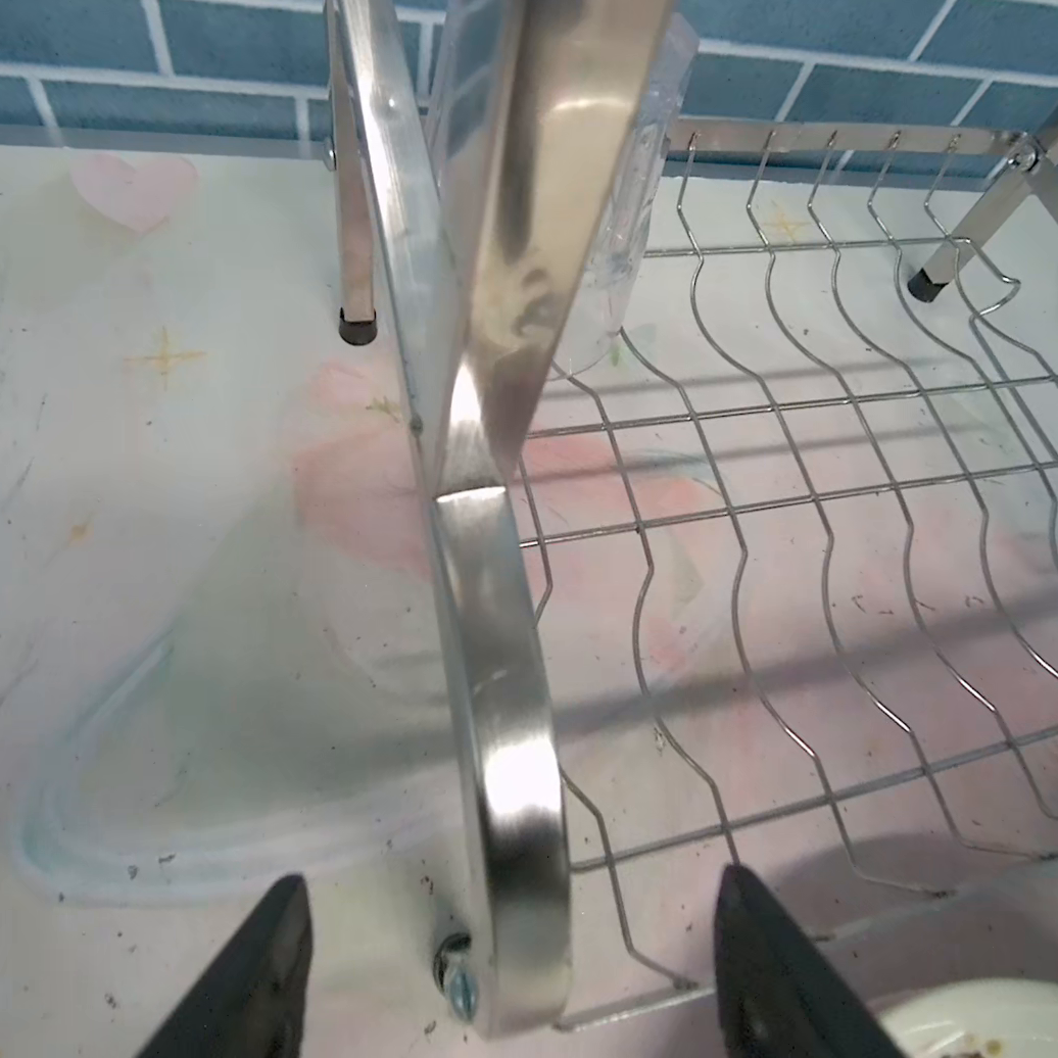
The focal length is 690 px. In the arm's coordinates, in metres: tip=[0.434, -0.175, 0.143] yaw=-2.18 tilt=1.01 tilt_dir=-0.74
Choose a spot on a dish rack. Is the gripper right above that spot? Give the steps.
Dish rack: at (811, 723)
Where the gripper would land: (502, 901)
Gap right in the image ≈ 0.142 m
Gap up in the image ≈ 0.058 m
Image right, in the arm's axes = (cos(yaw), sin(yaw)) = (cos(-2.18), sin(-2.18)) = (-0.572, -0.820)
Image up, in the arm's axes = (-sin(yaw), cos(yaw)) = (0.820, -0.572)
Move = gap right · image right + gap up · image up = 0.142 · (-0.572, -0.820) + 0.058 · (0.820, -0.572) = (-0.034, -0.150) m
Target = tip + move = (0.434, -0.175) + (-0.034, -0.150) = (0.400, -0.325) m
Length of the move = √((-0.034)² + (-0.150)²) = 0.154 m
Lined up (within 0.02 m)? 0.154 ≥ 0.02, so no
